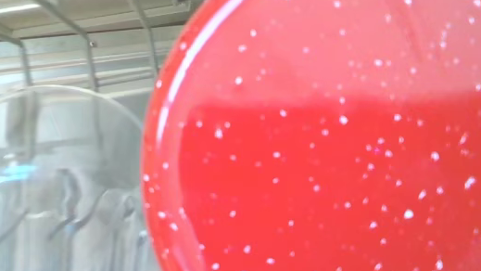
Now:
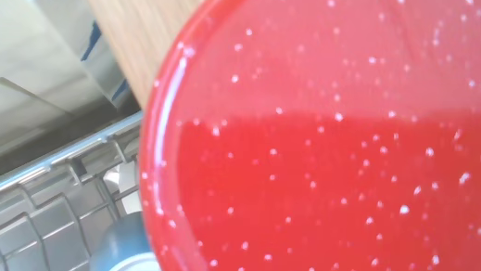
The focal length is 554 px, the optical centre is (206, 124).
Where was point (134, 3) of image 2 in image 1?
out of view
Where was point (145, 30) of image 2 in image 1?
out of view
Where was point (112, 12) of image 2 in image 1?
out of view
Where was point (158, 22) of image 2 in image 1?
out of view
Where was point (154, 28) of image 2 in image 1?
out of view
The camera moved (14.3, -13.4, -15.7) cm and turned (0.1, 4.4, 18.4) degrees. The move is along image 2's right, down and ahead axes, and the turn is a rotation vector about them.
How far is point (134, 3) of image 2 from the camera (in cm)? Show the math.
Same point in image 1: out of view, so can't triangulate
Depth by eye ≈ 17.1 cm
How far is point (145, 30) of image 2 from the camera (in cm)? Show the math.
Same point in image 1: out of view, so can't triangulate
Depth by eye ≈ 17.1 cm
